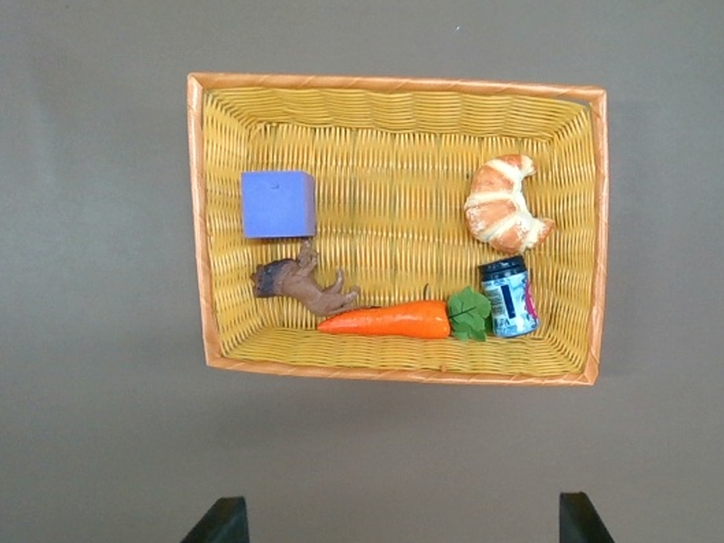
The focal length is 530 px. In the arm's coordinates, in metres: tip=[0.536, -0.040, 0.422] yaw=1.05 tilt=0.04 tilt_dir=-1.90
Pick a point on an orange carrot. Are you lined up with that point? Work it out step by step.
Orange carrot: pixel (420, 320)
Going straight down, the gripper lands at: (442, 322)
Offset right in the picture ≈ -0.022 m
Offset up in the picture ≈ 0.001 m
Picture right, in the arm's axes = (cos(yaw), sin(yaw)) = (cos(1.05), sin(1.05)) = (0.498, 0.867)
Picture up, in the arm's axes = (-sin(yaw), cos(yaw)) = (-0.867, 0.498)
Move = offset right × picture right + offset up × picture up = -0.022 × (0.498, 0.867) + 0.001 × (-0.867, 0.498) = (-0.012, -0.019) m
Target = tip + move = (0.536, -0.040) + (-0.012, -0.019) = (0.524, -0.059) m
Distance to move = √((-0.012)² + (-0.019)²) = 0.022 m
Lined up (within 0.02 m)? 0.022 ≥ 0.02, so no
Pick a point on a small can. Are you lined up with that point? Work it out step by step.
Small can: pixel (502, 279)
Going straight down, the gripper lands at: (442, 322)
Offset right in the picture ≈ 0.060 m
Offset up in the picture ≈ 0.044 m
Picture right, in the arm's axes = (cos(yaw), sin(yaw)) = (cos(1.05), sin(1.05)) = (0.498, 0.867)
Picture up, in the arm's axes = (-sin(yaw), cos(yaw)) = (-0.867, 0.498)
Move = offset right × picture right + offset up × picture up = 0.060 × (0.498, 0.867) + 0.044 × (-0.867, 0.498) = (-0.008, 0.074) m
Target = tip + move = (0.536, -0.040) + (-0.008, 0.074) = (0.528, 0.034) m
Distance to move = √((-0.008)² + 0.074²) = 0.074 m
Lined up (within 0.02 m)? 0.074 ≥ 0.02, so no
